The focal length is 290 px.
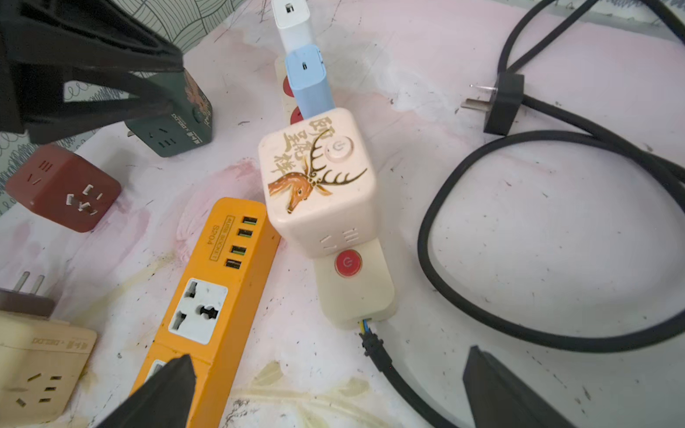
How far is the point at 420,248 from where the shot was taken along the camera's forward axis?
20.8cm

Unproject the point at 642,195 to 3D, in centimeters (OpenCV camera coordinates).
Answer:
(19.8, -1.2, 20.6)

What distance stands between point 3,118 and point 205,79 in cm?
23.8

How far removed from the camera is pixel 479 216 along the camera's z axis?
0.217 meters

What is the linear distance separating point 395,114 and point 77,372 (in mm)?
326

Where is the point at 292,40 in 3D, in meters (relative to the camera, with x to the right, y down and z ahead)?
(-0.038, -0.123, 0.217)

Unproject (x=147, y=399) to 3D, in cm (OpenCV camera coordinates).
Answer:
(-4.9, 4.3, 7.2)

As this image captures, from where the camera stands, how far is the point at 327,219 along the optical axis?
14.6 cm

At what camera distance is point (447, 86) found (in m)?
0.277

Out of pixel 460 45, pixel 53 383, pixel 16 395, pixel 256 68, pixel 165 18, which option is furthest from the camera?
pixel 165 18

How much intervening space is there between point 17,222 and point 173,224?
217 mm

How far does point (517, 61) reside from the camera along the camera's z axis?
26.3 centimetres

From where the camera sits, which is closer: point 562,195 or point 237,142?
point 562,195

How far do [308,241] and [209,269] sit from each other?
0.088 m

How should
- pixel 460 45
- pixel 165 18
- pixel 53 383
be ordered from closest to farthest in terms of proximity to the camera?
1. pixel 53 383
2. pixel 460 45
3. pixel 165 18

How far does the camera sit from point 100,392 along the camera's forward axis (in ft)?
0.701

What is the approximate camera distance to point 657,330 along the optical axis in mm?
157

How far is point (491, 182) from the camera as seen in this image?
0.744 ft

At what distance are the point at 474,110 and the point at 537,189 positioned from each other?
0.083 metres

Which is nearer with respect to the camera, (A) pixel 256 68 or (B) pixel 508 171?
(B) pixel 508 171

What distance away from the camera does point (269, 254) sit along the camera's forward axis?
0.226m

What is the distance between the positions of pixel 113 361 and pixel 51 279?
0.399ft
